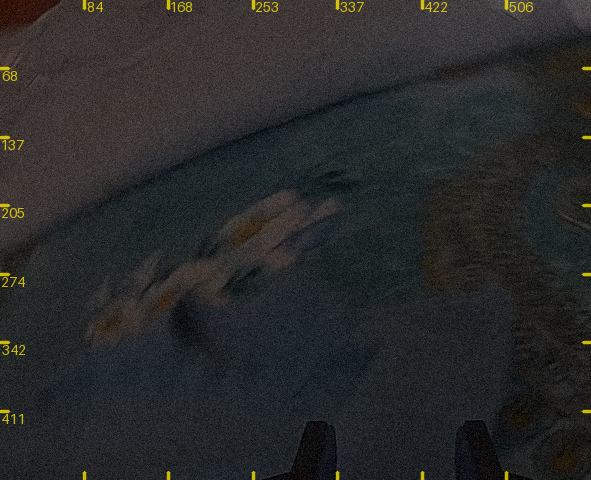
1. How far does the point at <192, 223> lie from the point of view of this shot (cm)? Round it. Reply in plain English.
Relative to the camera, the point at <192, 223> sits at a depth of 40 cm.
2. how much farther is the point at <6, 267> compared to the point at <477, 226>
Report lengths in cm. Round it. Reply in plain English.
Relative to the camera, the point at <6, 267> is deeper than the point at <477, 226> by 36 cm.
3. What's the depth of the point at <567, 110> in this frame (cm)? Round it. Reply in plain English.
Measured from the camera, the point at <567, 110> is 28 cm away.
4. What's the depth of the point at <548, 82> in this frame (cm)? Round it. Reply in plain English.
The photo places the point at <548, 82> at a depth of 30 cm.
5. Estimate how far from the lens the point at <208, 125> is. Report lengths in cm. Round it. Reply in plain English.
The camera's distance to the point at <208, 125> comes out to 45 cm.
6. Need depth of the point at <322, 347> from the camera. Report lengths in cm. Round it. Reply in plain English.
The z-distance from the camera to the point at <322, 347> is 24 cm.
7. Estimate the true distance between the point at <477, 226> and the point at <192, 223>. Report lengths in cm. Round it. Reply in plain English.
Taking depth into account, the point at <477, 226> and the point at <192, 223> are 24 cm apart.
